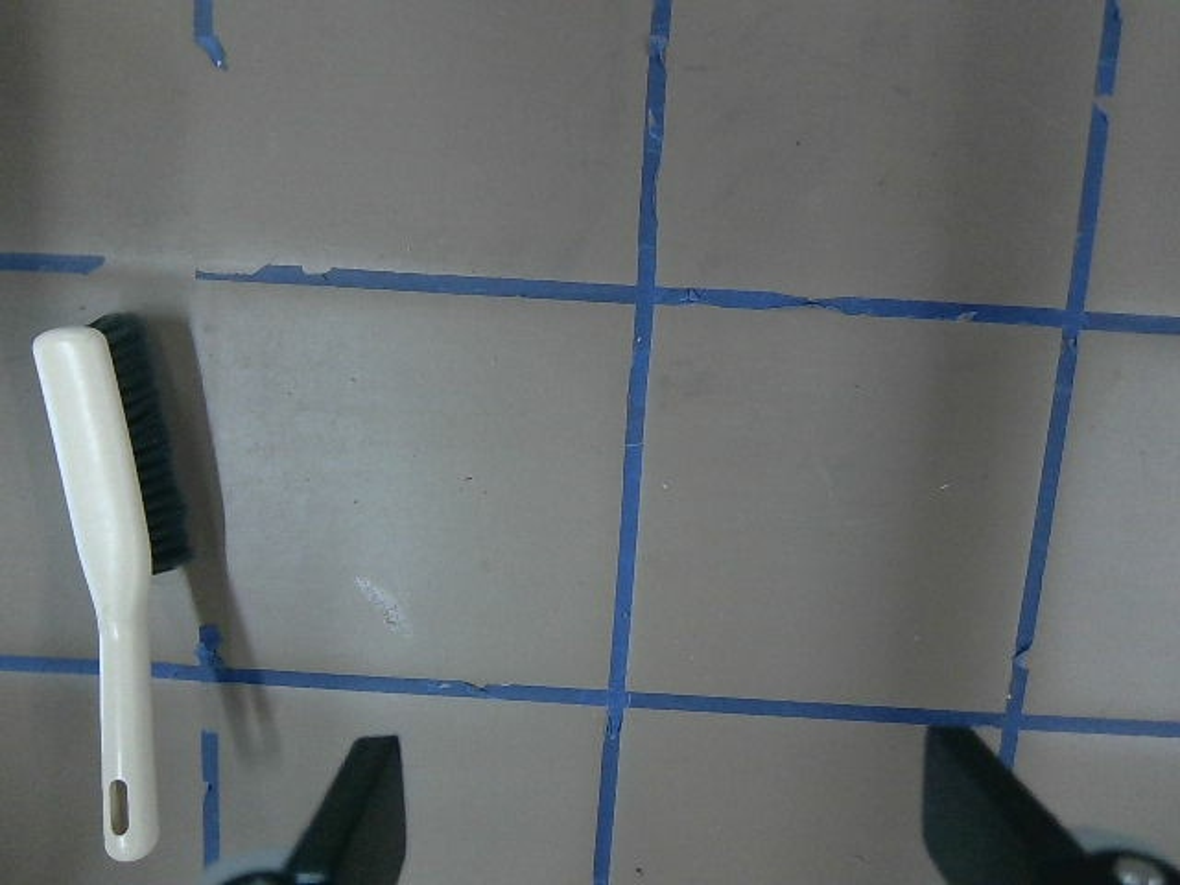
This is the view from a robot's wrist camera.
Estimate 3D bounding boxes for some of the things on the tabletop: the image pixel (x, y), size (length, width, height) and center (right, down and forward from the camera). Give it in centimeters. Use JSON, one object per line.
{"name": "white brush", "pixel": [126, 507], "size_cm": [27.7, 3.2, 8.2], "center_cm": [-24.8, 7.3, 46.4]}

